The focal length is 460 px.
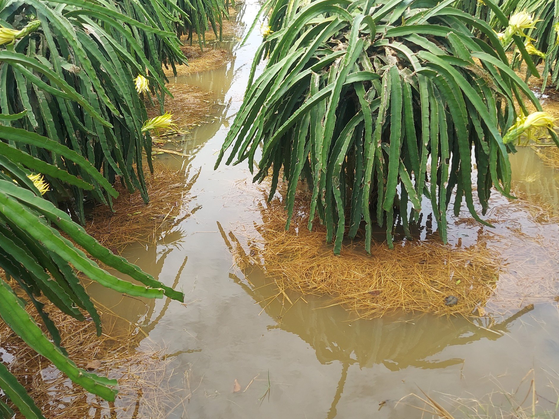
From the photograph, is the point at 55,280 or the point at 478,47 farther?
the point at 478,47

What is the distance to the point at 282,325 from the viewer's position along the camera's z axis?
1.85 metres

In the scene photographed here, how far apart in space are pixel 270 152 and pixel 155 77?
0.74 m

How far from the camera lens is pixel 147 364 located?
1611 mm

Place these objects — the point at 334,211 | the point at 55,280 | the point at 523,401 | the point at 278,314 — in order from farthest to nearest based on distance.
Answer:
the point at 334,211 > the point at 278,314 > the point at 523,401 > the point at 55,280

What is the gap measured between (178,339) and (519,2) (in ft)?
12.5

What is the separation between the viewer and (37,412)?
99 centimetres

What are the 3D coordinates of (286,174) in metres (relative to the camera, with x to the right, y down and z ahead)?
(0.03, -0.19, 2.42)

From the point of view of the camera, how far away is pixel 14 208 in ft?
2.95

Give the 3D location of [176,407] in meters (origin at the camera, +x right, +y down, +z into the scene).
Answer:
(-0.33, 0.64, 1.48)

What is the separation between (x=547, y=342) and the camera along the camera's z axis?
1782 mm

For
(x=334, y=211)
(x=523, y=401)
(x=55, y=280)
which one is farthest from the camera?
(x=334, y=211)

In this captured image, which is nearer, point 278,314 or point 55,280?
point 55,280

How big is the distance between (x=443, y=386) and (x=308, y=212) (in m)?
1.13

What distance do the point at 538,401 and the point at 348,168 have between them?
1.18m

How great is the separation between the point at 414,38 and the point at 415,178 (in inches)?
24.3

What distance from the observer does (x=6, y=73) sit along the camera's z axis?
6.10ft

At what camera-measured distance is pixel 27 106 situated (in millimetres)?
1772

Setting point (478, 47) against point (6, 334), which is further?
point (478, 47)

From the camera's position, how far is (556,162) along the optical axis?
3.07 m

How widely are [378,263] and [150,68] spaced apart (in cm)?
145

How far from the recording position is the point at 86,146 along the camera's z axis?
2.16 meters

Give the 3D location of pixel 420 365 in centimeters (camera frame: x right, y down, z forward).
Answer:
(50, 56, 171)
